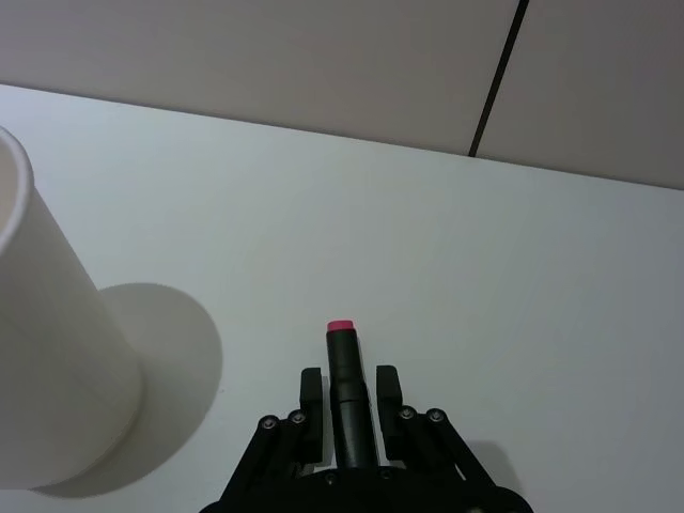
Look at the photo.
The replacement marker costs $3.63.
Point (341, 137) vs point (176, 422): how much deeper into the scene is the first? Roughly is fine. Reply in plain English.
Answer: 10 cm more distance.
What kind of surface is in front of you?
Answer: It is a plain, smooth white tabletop.
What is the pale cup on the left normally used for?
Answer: Holding drinks
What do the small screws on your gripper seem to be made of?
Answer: Shiny metal
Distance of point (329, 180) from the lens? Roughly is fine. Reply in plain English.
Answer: Estimated at 26 cm.
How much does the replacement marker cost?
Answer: The replacement marker costs $3.63.
